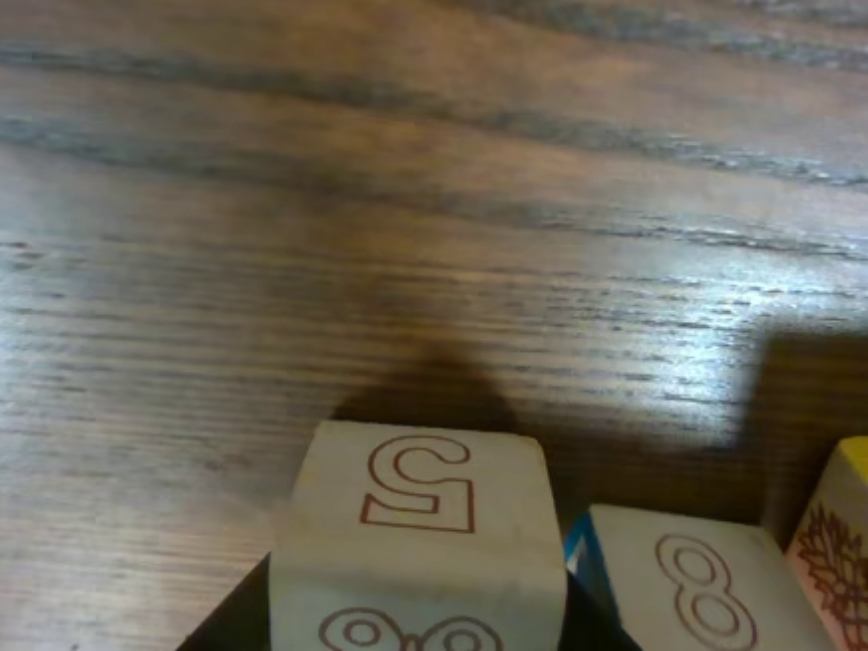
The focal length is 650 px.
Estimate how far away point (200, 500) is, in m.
0.102
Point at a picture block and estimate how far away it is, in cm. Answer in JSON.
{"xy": [417, 596], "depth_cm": 6.9}
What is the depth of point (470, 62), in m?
0.066
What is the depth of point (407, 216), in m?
0.076
